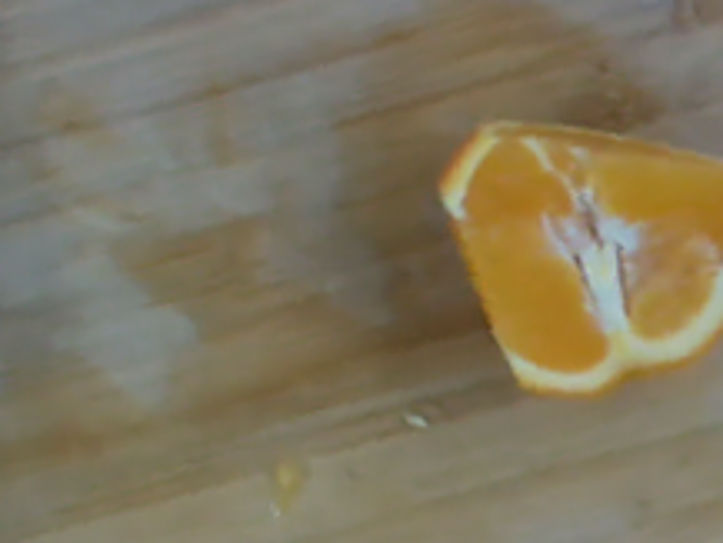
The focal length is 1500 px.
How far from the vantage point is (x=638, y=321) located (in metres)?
0.364

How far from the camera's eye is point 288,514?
38.7cm

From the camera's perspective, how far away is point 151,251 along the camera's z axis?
387 millimetres

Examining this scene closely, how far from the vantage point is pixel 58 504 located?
0.385 m

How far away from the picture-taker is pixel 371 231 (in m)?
0.390

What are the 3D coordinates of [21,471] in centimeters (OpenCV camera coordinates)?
(-8.8, 5.2, 38.5)

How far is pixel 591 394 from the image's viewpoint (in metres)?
0.369

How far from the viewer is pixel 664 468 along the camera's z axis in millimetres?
392

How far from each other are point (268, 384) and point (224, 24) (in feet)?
0.306

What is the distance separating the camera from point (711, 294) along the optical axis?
0.364 m

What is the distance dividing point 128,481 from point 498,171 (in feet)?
0.414

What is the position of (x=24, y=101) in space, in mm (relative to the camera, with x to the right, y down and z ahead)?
(-87, -44, 386)

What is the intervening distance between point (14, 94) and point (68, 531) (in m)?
0.113

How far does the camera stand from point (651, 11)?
394 millimetres

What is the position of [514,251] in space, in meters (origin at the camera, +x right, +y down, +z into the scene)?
(0.036, -0.005, 0.354)

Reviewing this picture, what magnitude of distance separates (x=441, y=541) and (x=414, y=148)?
102mm
